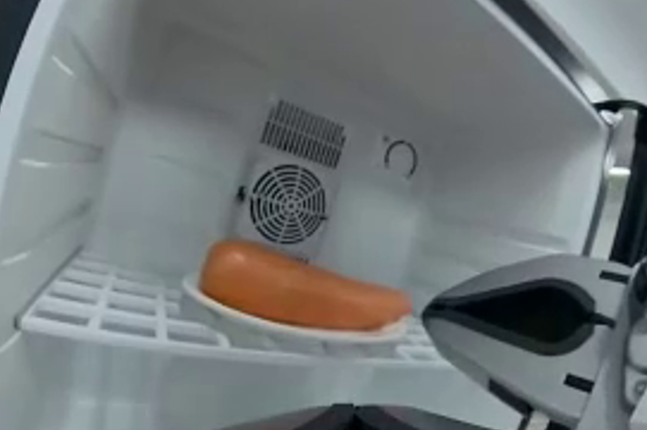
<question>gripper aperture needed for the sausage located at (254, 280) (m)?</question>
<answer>Approx. 0.037 m</answer>
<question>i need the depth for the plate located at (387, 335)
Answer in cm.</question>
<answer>Approx. 25.7 cm</answer>
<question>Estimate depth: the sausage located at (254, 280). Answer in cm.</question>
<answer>Approx. 21.9 cm</answer>
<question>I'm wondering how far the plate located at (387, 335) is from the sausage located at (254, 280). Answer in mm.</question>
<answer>Approx. 106 mm</answer>
